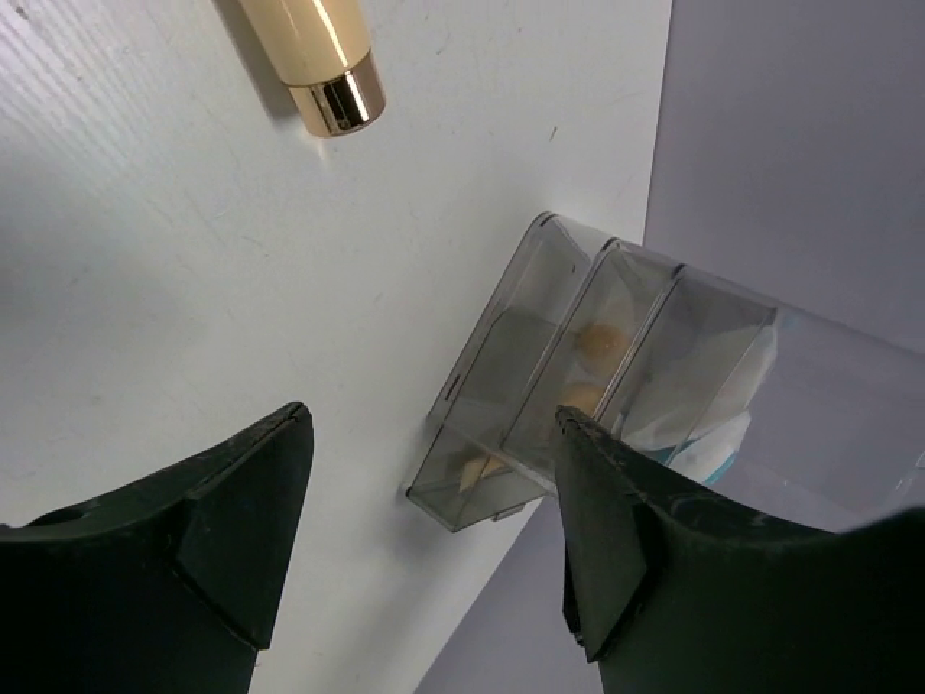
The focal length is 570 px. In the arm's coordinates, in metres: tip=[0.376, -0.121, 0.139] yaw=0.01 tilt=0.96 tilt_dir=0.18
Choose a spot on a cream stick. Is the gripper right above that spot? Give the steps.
Cream stick: at (310, 58)
Where the gripper would land: (156, 262)
Offset right in the image ≈ 0.059 m
Offset up in the image ≈ 0.059 m
Image right, in the arm's axes = (cos(yaw), sin(yaw)) = (cos(0.01), sin(0.01)) = (1.000, 0.010)
Image up, in the arm's axes = (-sin(yaw), cos(yaw)) = (-0.010, 1.000)
Move = offset right × image right + offset up × image up = 0.059 × (1.000, 0.010) + 0.059 × (-0.010, 1.000) = (0.058, 0.060) m
Target = tip + move = (0.376, -0.121) + (0.058, 0.060) = (0.434, -0.061) m
Distance to move = √(0.058² + 0.060²) = 0.083 m
Lined up (within 0.02 m)? 0.083 ≥ 0.02, so no
